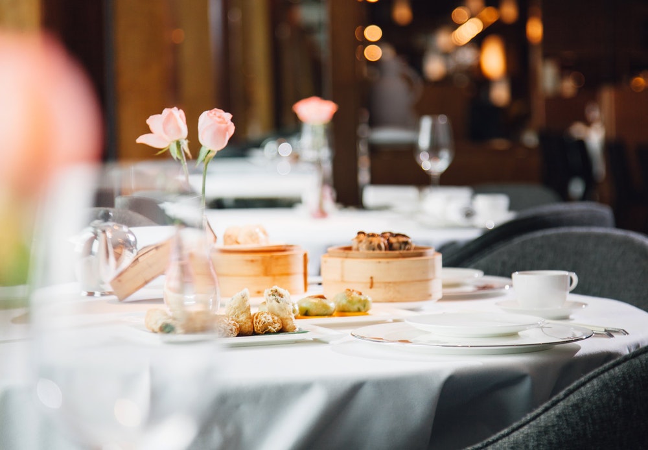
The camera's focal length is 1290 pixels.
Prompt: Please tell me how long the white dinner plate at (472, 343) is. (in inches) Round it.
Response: 13 inches

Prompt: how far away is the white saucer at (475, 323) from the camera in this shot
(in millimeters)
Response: 1793 millimeters

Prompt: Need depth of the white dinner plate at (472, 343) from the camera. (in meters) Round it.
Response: 1.69 meters

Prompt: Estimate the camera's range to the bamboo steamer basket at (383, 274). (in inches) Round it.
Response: 81 inches

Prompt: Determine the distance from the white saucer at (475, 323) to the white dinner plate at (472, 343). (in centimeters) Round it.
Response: 11 centimeters

